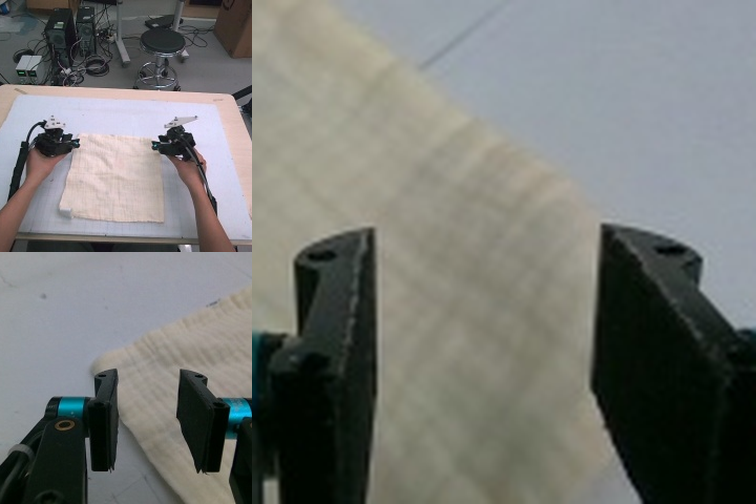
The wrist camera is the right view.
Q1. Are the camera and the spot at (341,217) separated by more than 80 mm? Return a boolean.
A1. True

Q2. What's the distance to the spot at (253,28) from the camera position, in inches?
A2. 7.8 in.

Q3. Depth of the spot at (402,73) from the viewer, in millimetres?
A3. 193 mm.

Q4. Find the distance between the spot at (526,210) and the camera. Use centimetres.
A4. 17.7 cm.

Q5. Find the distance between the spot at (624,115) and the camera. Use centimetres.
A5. 19.2 cm.

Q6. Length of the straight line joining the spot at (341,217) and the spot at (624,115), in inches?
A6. 2.7 in.

